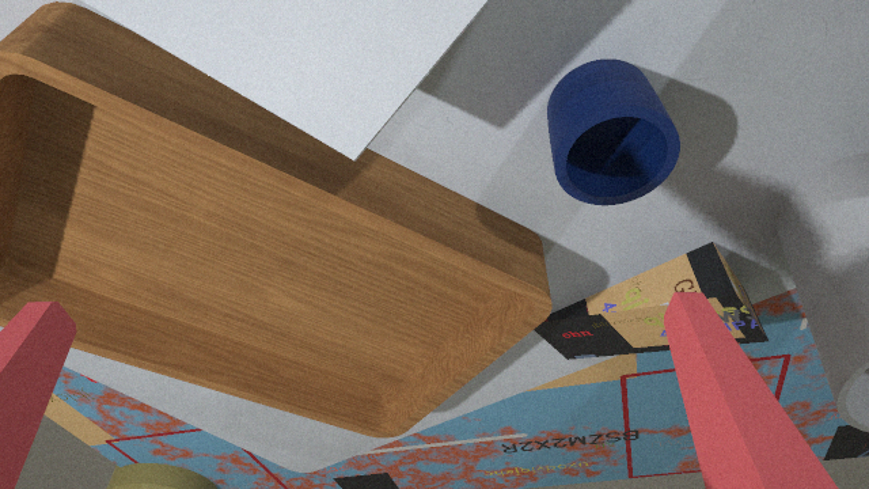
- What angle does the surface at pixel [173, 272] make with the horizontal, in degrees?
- 0°
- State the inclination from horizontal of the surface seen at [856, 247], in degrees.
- 82°
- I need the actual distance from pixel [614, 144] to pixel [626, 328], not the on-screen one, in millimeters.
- 119mm
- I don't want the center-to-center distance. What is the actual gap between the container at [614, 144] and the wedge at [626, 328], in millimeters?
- 84mm
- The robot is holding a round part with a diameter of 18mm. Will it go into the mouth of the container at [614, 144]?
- yes
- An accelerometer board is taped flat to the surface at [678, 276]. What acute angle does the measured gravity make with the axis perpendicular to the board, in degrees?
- 90°
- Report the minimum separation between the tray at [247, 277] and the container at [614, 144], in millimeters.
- 48mm
